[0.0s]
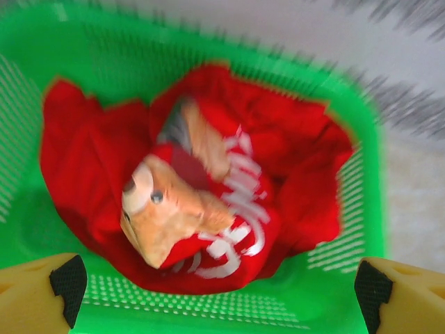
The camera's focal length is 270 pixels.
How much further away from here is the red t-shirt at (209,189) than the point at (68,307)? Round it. 13 cm
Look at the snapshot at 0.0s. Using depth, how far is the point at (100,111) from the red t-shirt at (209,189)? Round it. 16 cm
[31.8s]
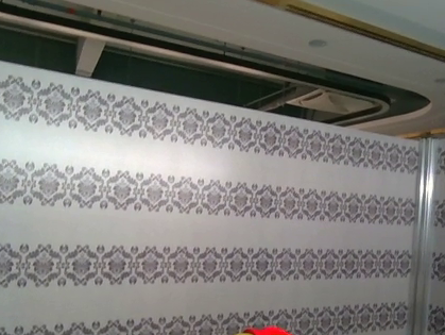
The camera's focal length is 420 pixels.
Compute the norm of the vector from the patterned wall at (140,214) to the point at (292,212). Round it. 33 cm
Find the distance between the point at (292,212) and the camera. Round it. 90 cm
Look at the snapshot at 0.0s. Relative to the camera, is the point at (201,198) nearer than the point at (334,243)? Yes
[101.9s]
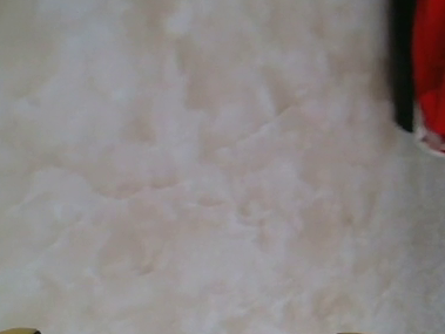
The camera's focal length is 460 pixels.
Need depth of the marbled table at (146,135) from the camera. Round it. 23 cm
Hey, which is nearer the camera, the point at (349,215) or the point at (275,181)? The point at (275,181)
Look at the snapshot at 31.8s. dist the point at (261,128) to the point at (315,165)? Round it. 16 cm
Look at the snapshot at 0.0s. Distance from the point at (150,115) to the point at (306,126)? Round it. 17 cm
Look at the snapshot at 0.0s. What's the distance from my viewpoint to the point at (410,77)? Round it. 28 cm
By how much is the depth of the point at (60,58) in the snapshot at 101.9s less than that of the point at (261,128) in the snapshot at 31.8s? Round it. 69 cm
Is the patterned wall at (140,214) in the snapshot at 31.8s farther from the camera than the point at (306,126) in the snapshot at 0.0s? Yes
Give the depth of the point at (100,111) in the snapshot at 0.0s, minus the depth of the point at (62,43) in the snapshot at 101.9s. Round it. 9 cm
